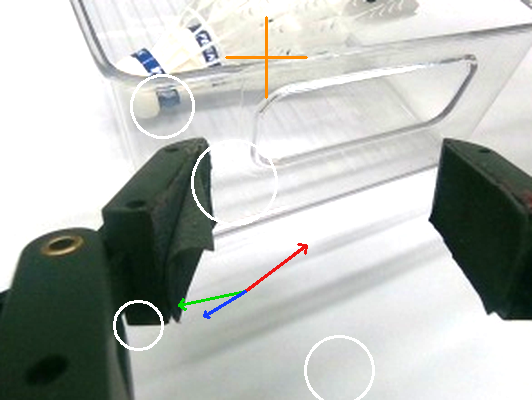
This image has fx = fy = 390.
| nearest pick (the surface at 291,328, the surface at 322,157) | The surface at 291,328 |
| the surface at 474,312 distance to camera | 0.14 m |
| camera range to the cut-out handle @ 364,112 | 0.21 m |
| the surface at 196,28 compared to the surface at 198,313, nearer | The surface at 198,313 |
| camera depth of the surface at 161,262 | 0.08 m |
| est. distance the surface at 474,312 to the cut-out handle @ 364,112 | 0.11 m |
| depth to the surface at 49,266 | 0.07 m |
